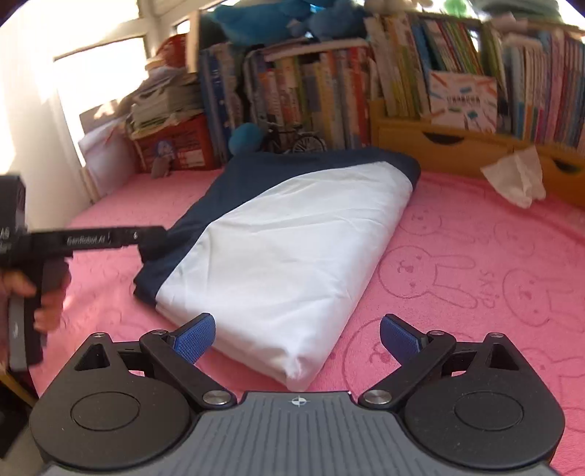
Which has the lower depth value, pixel (302, 144) or pixel (325, 185)? Reply in plain English.
Answer:
Pixel (325, 185), it seems.
What's the distance from my viewpoint to the folded navy-and-white garment located at (281, 248) in centimetres? Round it. Reply in plain English.
Answer:
Approximately 23 centimeters.
Estimate how far from the lens the pink blanket located at (476, 257) is. Give it in centimetres. Round it. Reply in plain English.
Answer:
Roughly 26 centimeters from the viewpoint.
Report the point-to-point distance between the folded navy-and-white garment located at (281, 248) and pixel (382, 38). Give it in centimetres. Round it. Reply in plain English.
Answer:
Approximately 44 centimeters.
